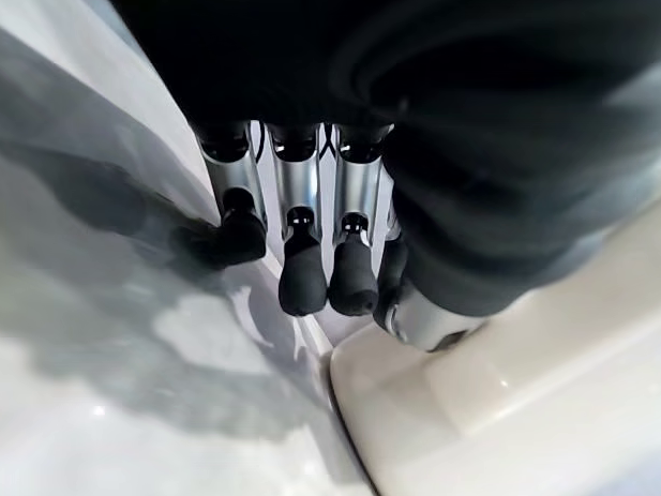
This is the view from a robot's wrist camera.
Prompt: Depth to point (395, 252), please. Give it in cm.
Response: 12.7 centimetres

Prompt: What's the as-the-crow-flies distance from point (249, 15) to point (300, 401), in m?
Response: 0.127 metres

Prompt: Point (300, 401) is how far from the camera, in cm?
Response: 13.5 centimetres

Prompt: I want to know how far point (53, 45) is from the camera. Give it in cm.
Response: 11.8 centimetres

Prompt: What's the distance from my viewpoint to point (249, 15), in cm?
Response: 6.1 centimetres

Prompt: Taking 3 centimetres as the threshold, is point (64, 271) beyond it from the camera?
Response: Yes

